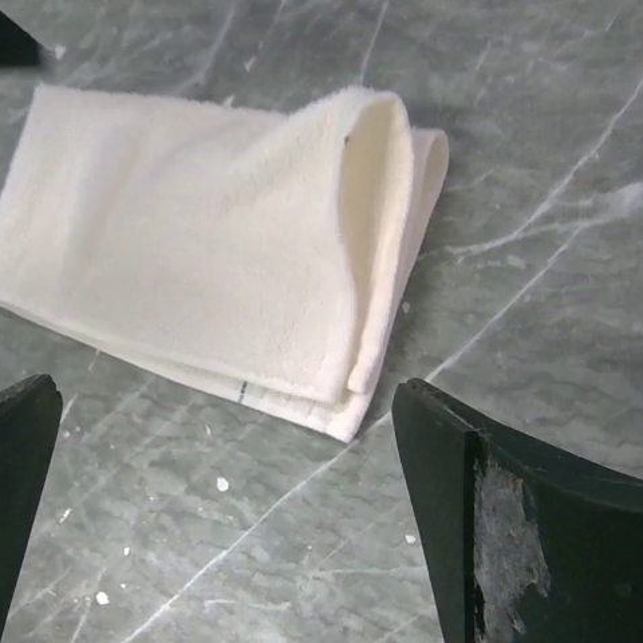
Prompt: Does the cream towel stretch wider than 40cm?
1. No
2. Yes
Response: 1. No

Prompt: Guess how far the cream towel is from the lens.
1. 33.5cm
2. 71.9cm
Response: 1. 33.5cm

